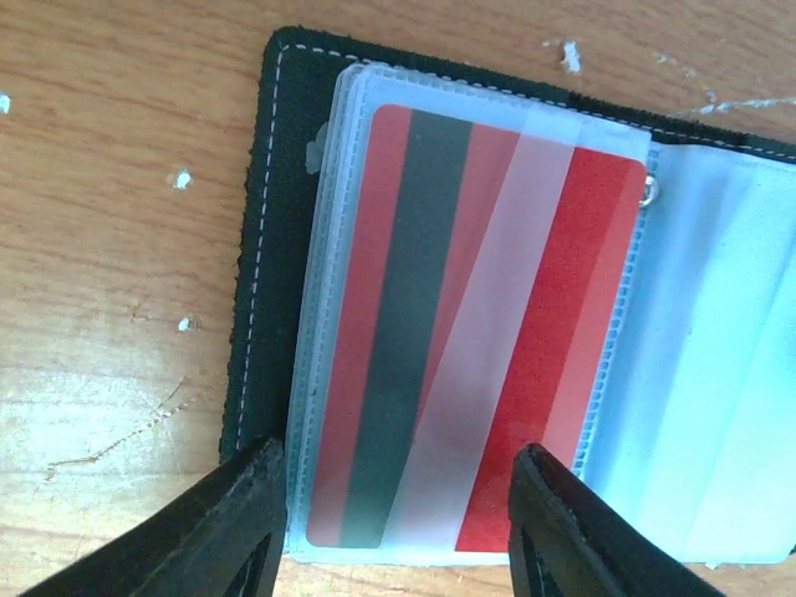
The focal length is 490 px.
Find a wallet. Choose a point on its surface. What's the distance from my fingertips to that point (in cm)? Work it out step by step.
Where the fingertips would meet: pixel (405, 462), depth ≈ 9.6 cm
Wallet: pixel (637, 332), depth ≈ 10.6 cm
Ahead = object depth - fingertip depth = 10.6 - 9.6 = 1.0 cm
Right of the fingertips ≈ 5.1 cm
Down from the fingertips ≈ -2.5 cm
Straight-line distance = √(ahead² + right² + down²) = √(1.0² + 5.1² + (-2.5)²) = 5.8 cm
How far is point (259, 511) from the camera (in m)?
0.081
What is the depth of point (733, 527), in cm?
11.9
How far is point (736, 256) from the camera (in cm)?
10.3
